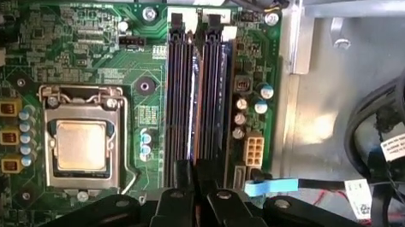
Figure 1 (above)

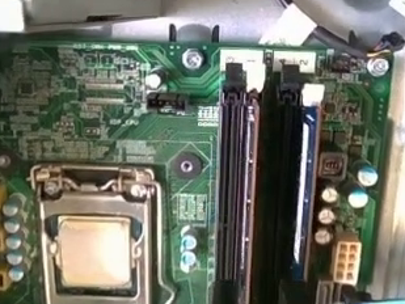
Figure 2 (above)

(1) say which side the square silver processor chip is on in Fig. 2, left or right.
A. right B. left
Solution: B
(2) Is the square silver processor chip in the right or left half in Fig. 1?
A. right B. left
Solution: B
